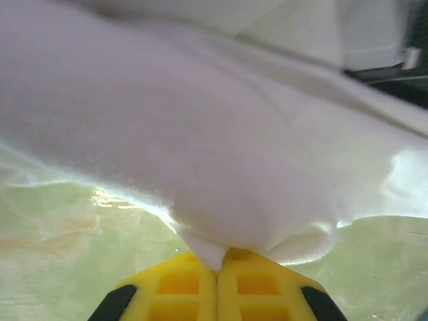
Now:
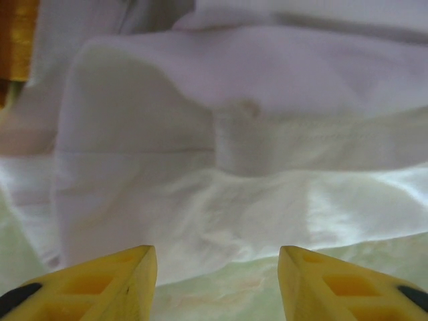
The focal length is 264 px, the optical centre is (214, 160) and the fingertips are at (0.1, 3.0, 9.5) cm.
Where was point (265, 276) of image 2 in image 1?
[100, 214]
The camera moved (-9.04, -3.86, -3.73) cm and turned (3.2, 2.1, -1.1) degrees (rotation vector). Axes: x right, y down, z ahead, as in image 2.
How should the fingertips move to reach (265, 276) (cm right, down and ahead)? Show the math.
Match in image 1: (100, 214)
Lens distortion: small
Without the rotation = (100, 214) rotated by (-3.2, -2.1, 1.1) degrees = (86, 228)
Parallax in x = 86 - 265 = -179 px
Pixels from centre = 86 - 214 = -128 px
Depth = (focal length · move right - pixels from centre · move ahead) / parallax = (264 · (-9.04) - (-128) · (-3.73)) / (-179) = (-2386.56 - 477.44) / (-179) = -2864 / (-179) = 16.0 cm
Right of the camera = (x - centre x) · depth / focal length = (265 - 214) · 16.0 / 264 = 3.1 cm
Down from the camera = (y - centre y) · depth / focal length = (276 - 160) · 16.0 / 264 = 7.0 cm
Offset = (right, down, depth) - fingertips = (3.1, 7.0, 16.0) - (0.1, 3.0, 9.5) = (3.0, 4.0, 6.5) cm
Would the fingertips close on that exact spot? no
